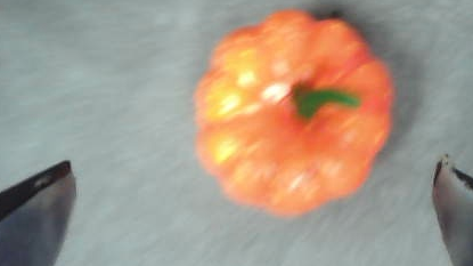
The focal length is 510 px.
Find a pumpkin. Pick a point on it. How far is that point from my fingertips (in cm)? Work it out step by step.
Where the fingertips would meet: pixel (255, 175), depth ≈ 13.4 cm
Pumpkin: pixel (293, 110), depth ≈ 19.4 cm
Ahead = object depth − fingertip depth = 19.4 − 13.4 = 6.0 cm
Right of the fingertips ≈ 1.4 cm
Down from the fingertips ≈ -1.3 cm
Distance = √(ahead² + right² + down²) = √(6.0² + 1.4² + (-1.3)²) = 6.3 cm
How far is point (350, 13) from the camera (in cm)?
24.8
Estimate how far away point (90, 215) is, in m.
0.253
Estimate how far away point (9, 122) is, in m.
0.266
